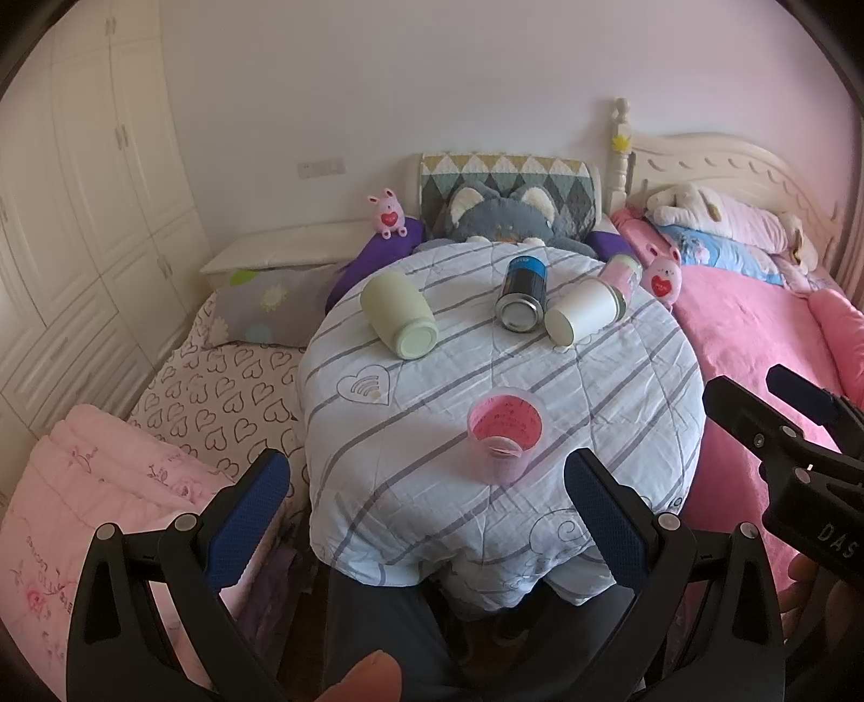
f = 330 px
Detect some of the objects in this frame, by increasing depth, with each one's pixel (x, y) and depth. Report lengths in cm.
1. pink plastic cup: [505, 426]; 26.9 cm
2. white paper cup: [592, 306]; 38.0 cm
3. light green cup: [397, 311]; 38.6 cm
4. black and blue can: [520, 306]; 40.5 cm
5. pink bunny toy: [662, 278]; 63.5 cm
6. purple cushion: [606, 245]; 92.4 cm
7. purple cushion: [379, 252]; 97.4 cm
8. pink bunny toy: [389, 217]; 103.1 cm
9. gray plush toy: [476, 211]; 103.8 cm
10. gray floral pillow: [284, 306]; 110.3 cm

